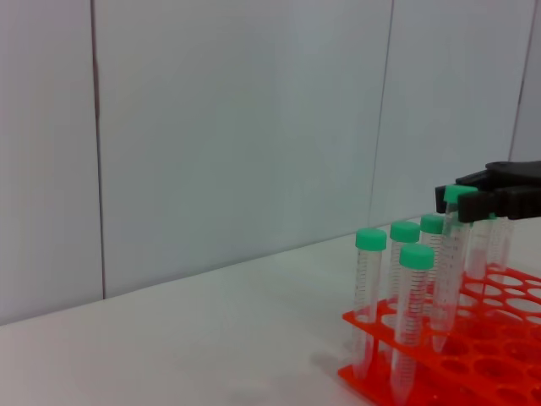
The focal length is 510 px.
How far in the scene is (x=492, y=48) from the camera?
2.736ft

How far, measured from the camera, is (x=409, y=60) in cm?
71.2

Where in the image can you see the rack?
(499, 355)

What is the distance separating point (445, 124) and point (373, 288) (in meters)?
0.520

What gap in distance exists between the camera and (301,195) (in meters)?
0.648

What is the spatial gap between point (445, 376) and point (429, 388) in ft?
0.128

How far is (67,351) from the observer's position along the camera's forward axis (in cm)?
41.1

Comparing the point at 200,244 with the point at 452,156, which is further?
the point at 452,156

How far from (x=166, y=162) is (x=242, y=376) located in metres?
0.229

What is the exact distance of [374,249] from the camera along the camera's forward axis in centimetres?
35.1

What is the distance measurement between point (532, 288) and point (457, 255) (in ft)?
0.545

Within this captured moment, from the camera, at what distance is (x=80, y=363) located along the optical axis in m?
0.396

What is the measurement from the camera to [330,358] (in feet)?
1.379

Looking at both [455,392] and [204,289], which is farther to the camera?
[204,289]

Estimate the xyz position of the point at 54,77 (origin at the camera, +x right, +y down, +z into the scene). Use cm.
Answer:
(-17.4, -10.6, 43.1)

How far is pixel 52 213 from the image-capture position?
1.507ft

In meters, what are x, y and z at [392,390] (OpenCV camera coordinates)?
(0.087, 0.126, 0.354)

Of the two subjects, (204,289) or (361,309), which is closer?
(361,309)
